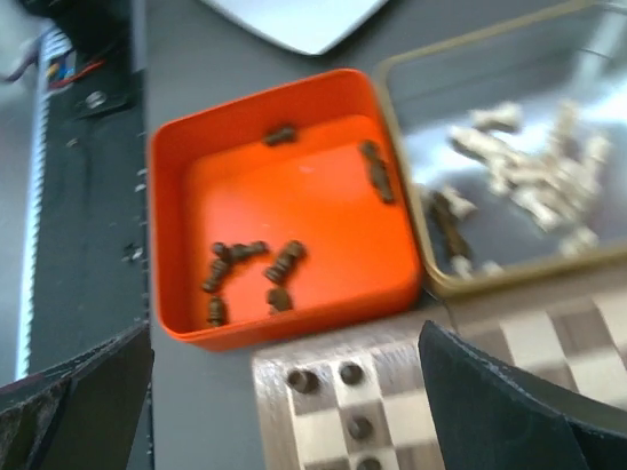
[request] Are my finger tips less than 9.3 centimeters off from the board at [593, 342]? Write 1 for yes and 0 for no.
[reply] 0
